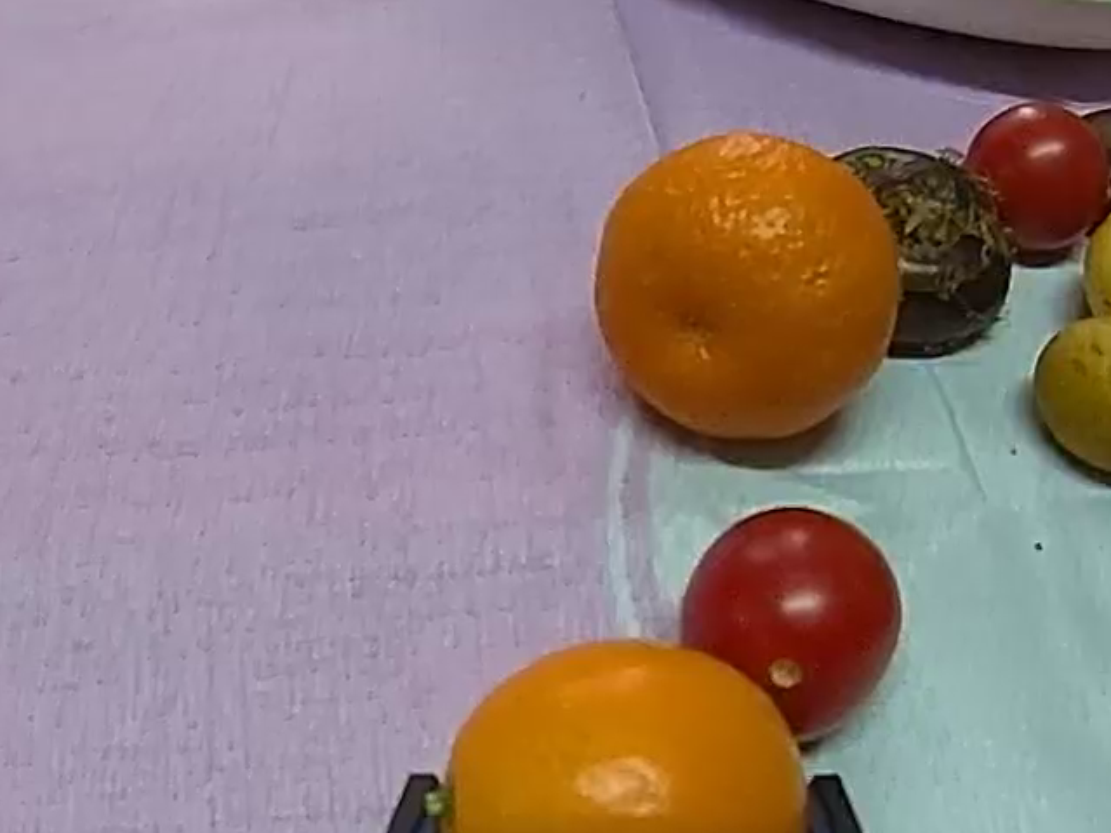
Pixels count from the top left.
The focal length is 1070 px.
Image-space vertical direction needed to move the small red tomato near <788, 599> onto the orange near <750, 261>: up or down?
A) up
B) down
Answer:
A)
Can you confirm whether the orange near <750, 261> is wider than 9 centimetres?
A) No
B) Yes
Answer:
A)
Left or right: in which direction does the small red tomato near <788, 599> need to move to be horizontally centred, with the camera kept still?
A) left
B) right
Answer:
A)
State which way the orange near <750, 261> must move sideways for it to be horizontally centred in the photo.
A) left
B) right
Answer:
A)
